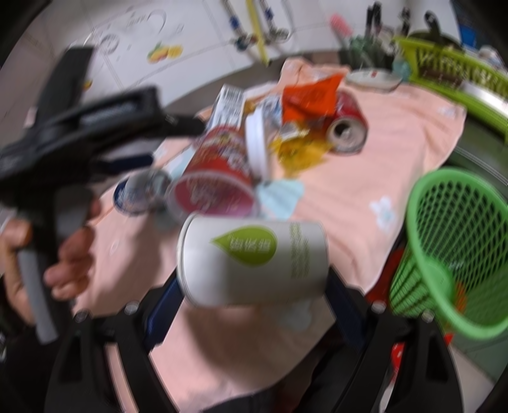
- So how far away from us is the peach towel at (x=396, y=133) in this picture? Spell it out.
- nine inches
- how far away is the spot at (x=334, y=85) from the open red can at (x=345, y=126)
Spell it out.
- two inches
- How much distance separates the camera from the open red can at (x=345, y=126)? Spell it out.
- eight inches
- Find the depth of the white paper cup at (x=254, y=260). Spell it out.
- four inches
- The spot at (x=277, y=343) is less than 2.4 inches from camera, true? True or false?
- false
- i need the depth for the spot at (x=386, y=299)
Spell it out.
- twelve inches
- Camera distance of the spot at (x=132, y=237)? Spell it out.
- eleven inches
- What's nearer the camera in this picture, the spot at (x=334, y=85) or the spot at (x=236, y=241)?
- the spot at (x=236, y=241)
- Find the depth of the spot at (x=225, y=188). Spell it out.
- nine inches
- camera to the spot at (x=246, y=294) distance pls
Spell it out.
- four inches
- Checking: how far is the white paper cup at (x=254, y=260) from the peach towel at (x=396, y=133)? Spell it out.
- twelve inches
